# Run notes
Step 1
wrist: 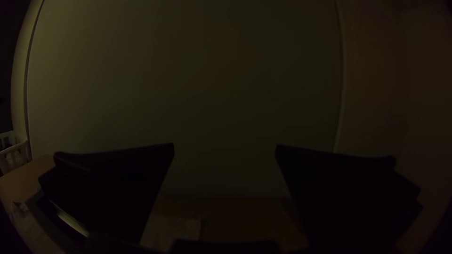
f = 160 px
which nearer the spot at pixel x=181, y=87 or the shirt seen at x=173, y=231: The shirt seen at x=173, y=231
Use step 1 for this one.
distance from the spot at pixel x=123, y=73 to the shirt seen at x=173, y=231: 52.6cm
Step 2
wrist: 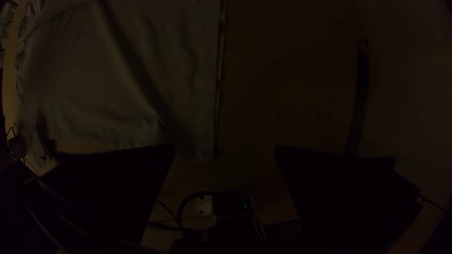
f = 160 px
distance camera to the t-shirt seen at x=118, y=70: 20.2cm
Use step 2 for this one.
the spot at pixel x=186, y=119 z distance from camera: 22.9cm
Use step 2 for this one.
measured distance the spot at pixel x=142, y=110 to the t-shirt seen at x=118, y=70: 7.4cm
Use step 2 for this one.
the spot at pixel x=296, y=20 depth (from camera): 22.7cm
